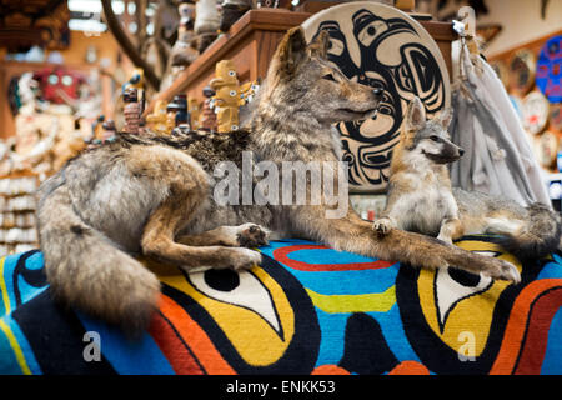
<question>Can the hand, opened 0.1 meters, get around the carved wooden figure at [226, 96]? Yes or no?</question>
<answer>yes</answer>
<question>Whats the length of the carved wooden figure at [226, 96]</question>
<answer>0.20 meters</answer>
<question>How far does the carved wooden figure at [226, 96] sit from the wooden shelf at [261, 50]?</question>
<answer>0.16 meters</answer>
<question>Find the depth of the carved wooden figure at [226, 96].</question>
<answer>2.18 meters</answer>
